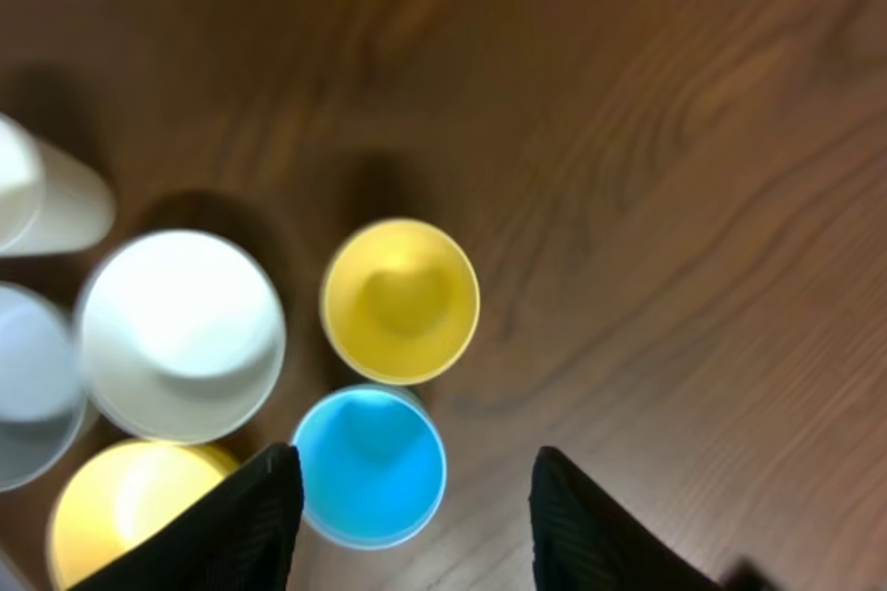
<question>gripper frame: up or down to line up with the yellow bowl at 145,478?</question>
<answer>down</answer>
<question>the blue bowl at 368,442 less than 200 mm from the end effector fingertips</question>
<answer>no</answer>
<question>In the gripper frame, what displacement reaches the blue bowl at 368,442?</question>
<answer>27 mm to the left, then 154 mm down, then 195 mm forward</answer>
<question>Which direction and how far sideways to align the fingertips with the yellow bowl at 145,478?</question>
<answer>173 mm to the left</answer>
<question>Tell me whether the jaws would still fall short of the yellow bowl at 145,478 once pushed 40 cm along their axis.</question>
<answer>no</answer>
